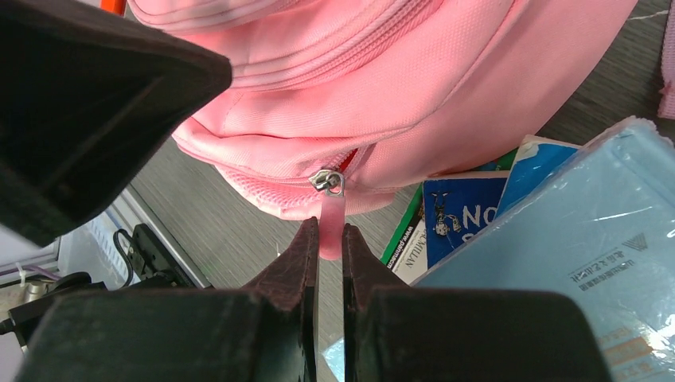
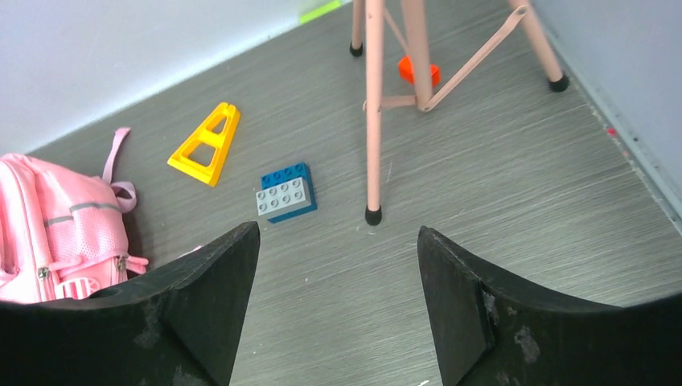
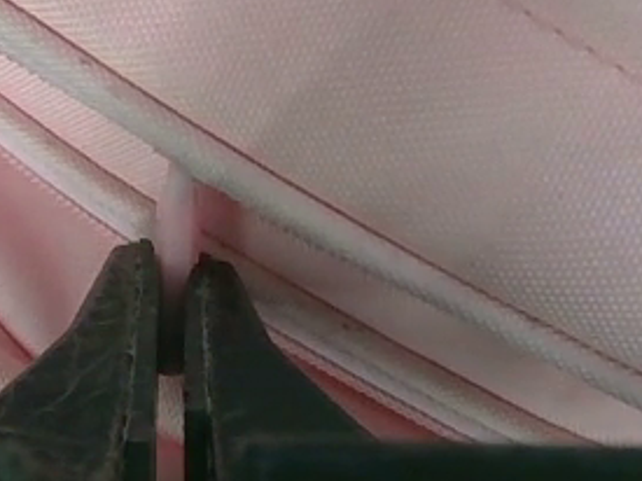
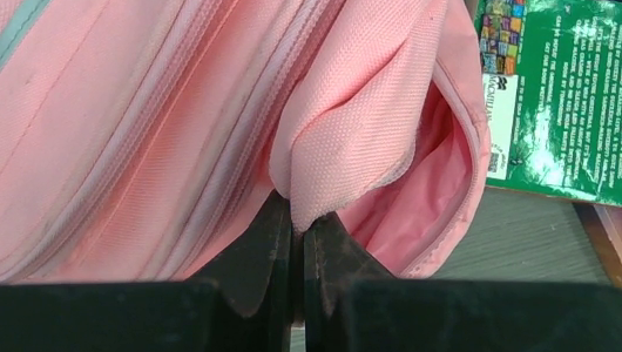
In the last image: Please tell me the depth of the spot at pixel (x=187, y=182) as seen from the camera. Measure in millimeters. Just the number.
160

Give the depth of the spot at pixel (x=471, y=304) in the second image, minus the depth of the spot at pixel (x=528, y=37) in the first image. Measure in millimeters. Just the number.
-40

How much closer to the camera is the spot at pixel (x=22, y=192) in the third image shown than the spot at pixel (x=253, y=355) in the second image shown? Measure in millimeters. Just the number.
261

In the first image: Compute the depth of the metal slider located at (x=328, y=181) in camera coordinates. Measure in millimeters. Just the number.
145

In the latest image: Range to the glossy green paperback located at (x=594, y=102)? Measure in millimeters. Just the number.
312

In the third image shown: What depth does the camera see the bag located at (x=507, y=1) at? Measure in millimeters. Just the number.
108

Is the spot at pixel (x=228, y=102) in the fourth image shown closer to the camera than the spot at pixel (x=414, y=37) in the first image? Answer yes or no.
no

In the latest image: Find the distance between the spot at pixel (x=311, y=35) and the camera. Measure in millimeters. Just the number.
138

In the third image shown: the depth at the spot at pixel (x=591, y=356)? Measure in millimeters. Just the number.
118

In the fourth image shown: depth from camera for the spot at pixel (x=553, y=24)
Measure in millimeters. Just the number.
310

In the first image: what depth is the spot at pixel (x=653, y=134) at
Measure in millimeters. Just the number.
84

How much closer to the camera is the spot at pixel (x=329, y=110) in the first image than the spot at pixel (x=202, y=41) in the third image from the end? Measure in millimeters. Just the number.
450

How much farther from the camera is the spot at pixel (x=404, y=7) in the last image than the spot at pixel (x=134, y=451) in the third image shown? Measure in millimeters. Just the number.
51

